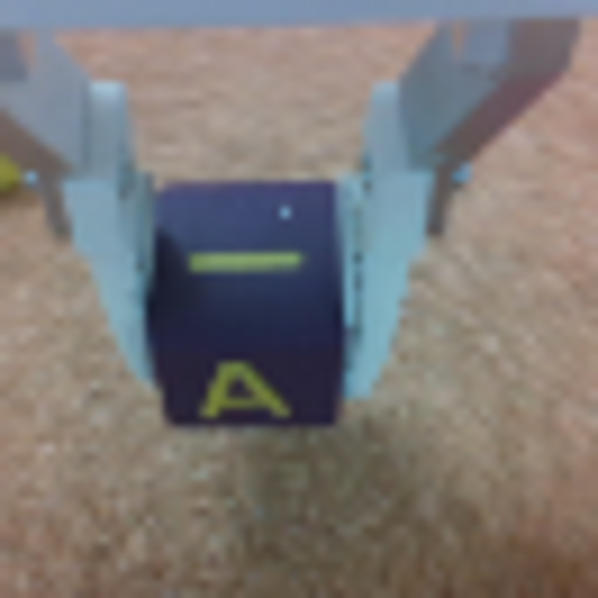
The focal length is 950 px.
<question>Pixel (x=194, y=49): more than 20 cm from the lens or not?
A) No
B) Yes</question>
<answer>B</answer>
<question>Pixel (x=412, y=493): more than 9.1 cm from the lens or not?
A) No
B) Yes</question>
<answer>B</answer>
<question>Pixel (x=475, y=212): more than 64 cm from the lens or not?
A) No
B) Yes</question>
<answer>A</answer>
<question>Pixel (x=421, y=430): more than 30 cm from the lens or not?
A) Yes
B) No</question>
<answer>B</answer>
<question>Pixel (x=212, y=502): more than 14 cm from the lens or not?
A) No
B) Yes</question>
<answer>B</answer>
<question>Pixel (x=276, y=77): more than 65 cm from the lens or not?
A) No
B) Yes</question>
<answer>A</answer>
